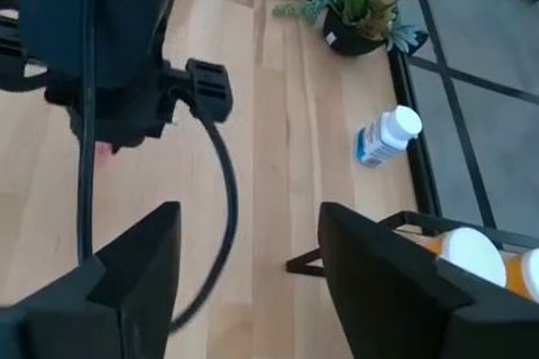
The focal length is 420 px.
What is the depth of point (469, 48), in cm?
248.0
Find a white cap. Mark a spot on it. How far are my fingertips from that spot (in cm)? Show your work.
Where the fingertips would meet: pixel (250, 225), depth ≈ 10.9 cm
White cap: pixel (470, 251), depth ≈ 27.2 cm
Forward = object depth - fingertip depth = 27.2 - 10.9 = 16.3 cm
Right of the fingertips ≈ 16.0 cm
Down from the fingertips ≈ 4.5 cm
Distance = sqrt(forward^2 + right^2 + down^2) = sqrt(16.3^2 + 16.0^2 + 4.5^2) = 23.3 cm
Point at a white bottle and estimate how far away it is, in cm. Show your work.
Position in the image: (383, 140)
Edges: (356, 159), (417, 114)
Apparent size = sqrt((417 - 356)^2 + (159 - 114)^2) = 76 px
Physical size ≈ 9.3 cm
Depth = focal length * physical size / apparent size = 420 * 9.3 / 76 = 51.4 cm
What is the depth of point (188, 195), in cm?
46.2
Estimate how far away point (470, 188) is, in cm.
191.1
